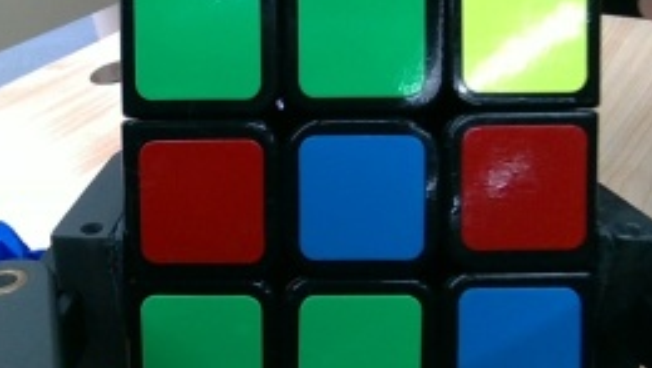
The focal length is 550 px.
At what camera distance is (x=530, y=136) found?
70mm

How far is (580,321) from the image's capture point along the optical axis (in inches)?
2.88

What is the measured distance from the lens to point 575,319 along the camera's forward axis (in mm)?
73

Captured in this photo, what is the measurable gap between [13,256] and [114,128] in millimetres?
173

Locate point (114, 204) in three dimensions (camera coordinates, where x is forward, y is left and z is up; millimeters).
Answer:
(78, 31, -3)

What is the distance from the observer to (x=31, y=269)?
0.228ft

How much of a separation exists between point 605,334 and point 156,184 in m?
0.06

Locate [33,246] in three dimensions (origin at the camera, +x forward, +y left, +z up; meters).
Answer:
(0.278, 0.156, -0.034)

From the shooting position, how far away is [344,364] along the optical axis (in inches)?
2.86

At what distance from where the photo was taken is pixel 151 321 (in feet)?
0.23

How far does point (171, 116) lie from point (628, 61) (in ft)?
1.30

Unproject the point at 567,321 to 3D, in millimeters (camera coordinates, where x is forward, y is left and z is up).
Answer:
(73, -31, -18)

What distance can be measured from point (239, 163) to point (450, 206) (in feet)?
0.09

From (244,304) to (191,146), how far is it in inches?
0.86

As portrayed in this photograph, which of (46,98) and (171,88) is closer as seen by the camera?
(171,88)

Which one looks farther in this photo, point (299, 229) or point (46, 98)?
point (46, 98)

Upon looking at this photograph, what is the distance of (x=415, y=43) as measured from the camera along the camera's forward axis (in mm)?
69

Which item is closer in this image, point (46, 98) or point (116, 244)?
point (116, 244)

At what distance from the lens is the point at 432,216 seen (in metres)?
0.07

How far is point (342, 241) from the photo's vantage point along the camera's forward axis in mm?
71

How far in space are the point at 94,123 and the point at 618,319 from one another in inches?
14.79
